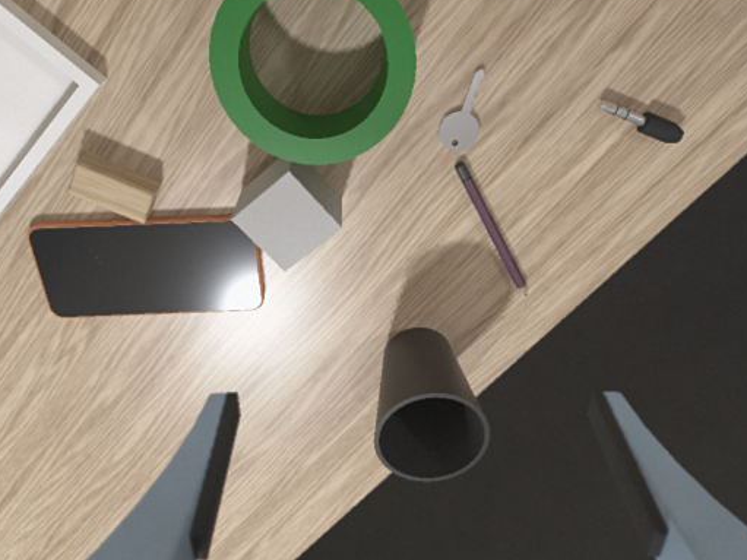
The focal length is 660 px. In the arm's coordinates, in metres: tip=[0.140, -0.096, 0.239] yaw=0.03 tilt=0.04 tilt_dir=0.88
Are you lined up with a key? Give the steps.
Key: at (462, 120)
Where the gripper would land: (365, 69)
Gap right in the image ≈ 0.058 m
Gap up in the image ≈ -0.030 m
Image right, in the arm's axes = (cos(yaw), sin(yaw)) = (cos(0.03), sin(0.03)) = (1.000, 0.030)
Image up, in the arm's axes = (-sin(yaw), cos(yaw)) = (-0.030, 1.000)
Move = gap right · image right + gap up · image up = 0.058 · (1.000, 0.030) + (-0.030) · (-0.030, 1.000) = (0.059, -0.028) m
New position = tip + move = (0.140, -0.096) + (0.059, -0.028) = (0.199, -0.124) m
Distance to move = √(0.059² + (-0.028)²) = 0.065 m
Lined up (within 0.02 m)? 0.065 ≥ 0.02, so no
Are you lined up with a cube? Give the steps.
Cube: at (288, 211)
Where the gripper would land: (365, 69)
Gap right in the image ≈ -0.045 m
Gap up in the image ≈ -0.070 m
Image right, in the arm's axes = (cos(yaw), sin(yaw)) = (cos(0.03), sin(0.03)) = (1.000, 0.030)
Image up, in the arm's axes = (-sin(yaw), cos(yaw)) = (-0.030, 1.000)
Move = gap right · image right + gap up · image up = -0.045 · (1.000, 0.030) + (-0.070) · (-0.030, 1.000) = (-0.043, -0.071) m
New position = tip + move = (0.140, -0.096) + (-0.043, -0.071) = (0.097, -0.167) m
Distance to move = √((-0.043)² + (-0.071)²) = 0.083 m
Lined up (within 0.02 m)? 0.083 ≥ 0.02, so no
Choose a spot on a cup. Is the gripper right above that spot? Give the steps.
Cup: at (427, 423)
Where the gripper would land: (365, 69)
Gap right in the image ≈ 0.042 m
Gap up in the image ≈ -0.231 m
Image right, in the arm's axes = (cos(yaw), sin(yaw)) = (cos(0.03), sin(0.03)) = (1.000, 0.030)
Image up, in the arm's axes = (-sin(yaw), cos(yaw)) = (-0.030, 1.000)
Move = gap right · image right + gap up · image up = 0.042 · (1.000, 0.030) + (-0.231) · (-0.030, 1.000) = (0.049, -0.230) m
New position = tip + move = (0.140, -0.096) + (0.049, -0.230) = (0.189, -0.326) m
Distance to move = √(0.049² + (-0.230)²) = 0.235 m
Lined up (within 0.02 m)? 0.235 ≥ 0.02, so no
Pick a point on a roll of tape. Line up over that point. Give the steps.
Roll of tape: at (285, 122)
Where the gripper would land: (365, 69)
Gap right in the image ≈ -0.046 m
Gap up in the image ≈ -0.023 m
Image right, in the arm's axes = (cos(yaw), sin(yaw)) = (cos(0.03), sin(0.03)) = (1.000, 0.030)
Image up, in the arm's axes = (-sin(yaw), cos(yaw)) = (-0.030, 1.000)
Move = gap right · image right + gap up · image up = -0.046 · (1.000, 0.030) + (-0.023) · (-0.030, 1.000) = (-0.045, -0.024) m
New position = tip + move = (0.140, -0.096) + (-0.045, -0.024) = (0.095, -0.120) m
Distance to move = √((-0.045)² + (-0.024)²) = 0.051 m
Already lined up (within 0.02 m)? 0.051 ≥ 0.02, so no
